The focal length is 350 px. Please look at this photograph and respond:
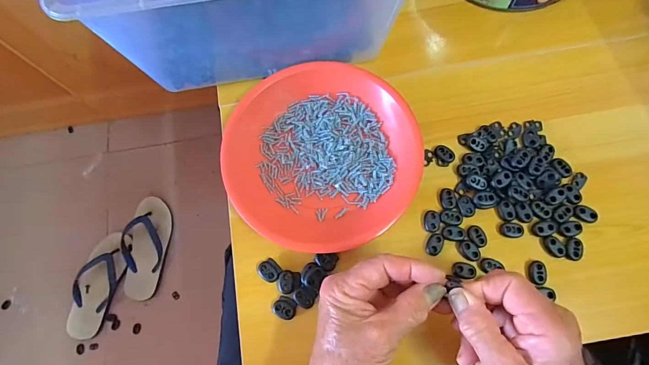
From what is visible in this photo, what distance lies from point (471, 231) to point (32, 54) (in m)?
0.822

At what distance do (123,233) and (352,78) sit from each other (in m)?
0.702

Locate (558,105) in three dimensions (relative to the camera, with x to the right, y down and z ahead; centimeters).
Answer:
(26.5, -8.7, 40.2)

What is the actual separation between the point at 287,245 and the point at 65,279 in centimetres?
77.0

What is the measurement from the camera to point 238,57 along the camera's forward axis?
13.97 inches

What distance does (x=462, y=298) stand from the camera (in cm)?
26.0

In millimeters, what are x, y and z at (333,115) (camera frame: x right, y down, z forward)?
(10, -72, 379)

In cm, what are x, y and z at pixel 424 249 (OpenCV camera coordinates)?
(9.7, 6.5, 34.6)

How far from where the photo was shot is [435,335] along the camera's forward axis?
317 mm

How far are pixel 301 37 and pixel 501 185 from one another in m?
0.241

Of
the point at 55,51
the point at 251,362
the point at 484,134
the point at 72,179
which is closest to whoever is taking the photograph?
the point at 251,362

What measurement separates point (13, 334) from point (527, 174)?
1.061m

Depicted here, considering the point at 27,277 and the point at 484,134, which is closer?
the point at 484,134

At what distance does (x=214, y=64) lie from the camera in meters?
0.360

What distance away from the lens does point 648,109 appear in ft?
1.256

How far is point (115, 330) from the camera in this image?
0.791m

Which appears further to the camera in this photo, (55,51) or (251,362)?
(55,51)

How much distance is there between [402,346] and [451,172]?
0.177 meters

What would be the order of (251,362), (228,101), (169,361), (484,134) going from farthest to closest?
(169,361) → (228,101) → (484,134) → (251,362)

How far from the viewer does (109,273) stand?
2.602 feet

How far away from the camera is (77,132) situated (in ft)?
3.035

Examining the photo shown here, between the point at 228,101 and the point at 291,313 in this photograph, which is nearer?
the point at 291,313

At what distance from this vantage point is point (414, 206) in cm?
35.9
